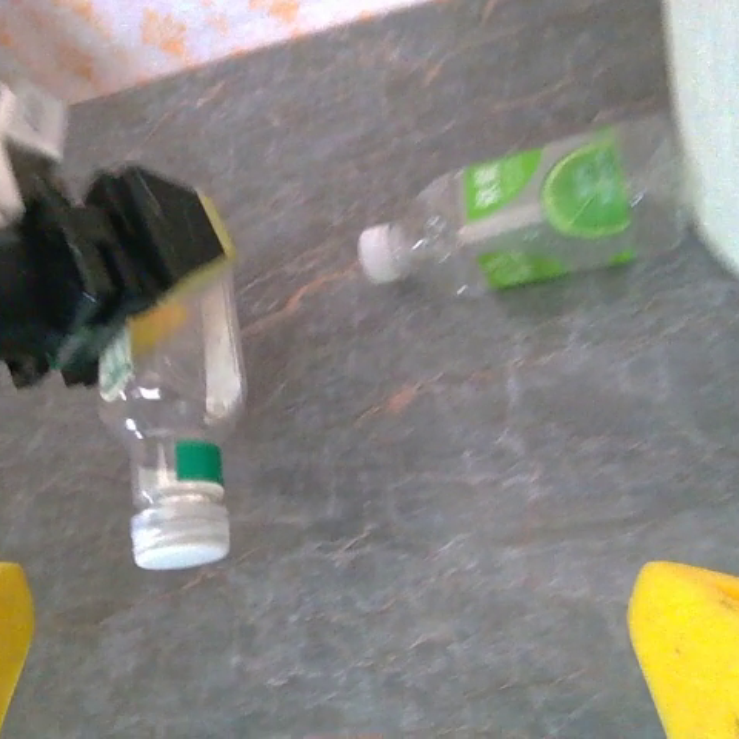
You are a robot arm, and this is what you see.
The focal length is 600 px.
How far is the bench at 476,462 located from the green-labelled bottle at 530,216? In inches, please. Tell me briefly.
Just about 4.9 inches.
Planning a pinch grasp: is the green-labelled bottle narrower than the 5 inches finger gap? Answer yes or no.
yes
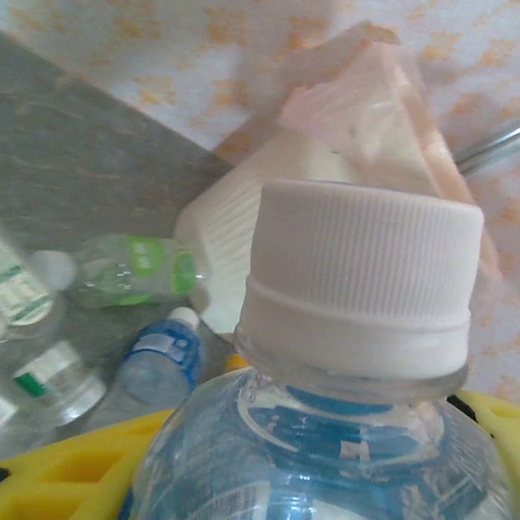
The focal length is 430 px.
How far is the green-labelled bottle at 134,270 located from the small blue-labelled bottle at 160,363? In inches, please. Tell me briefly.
Just about 3.3 inches.
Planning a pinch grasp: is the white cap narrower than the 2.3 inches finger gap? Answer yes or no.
yes
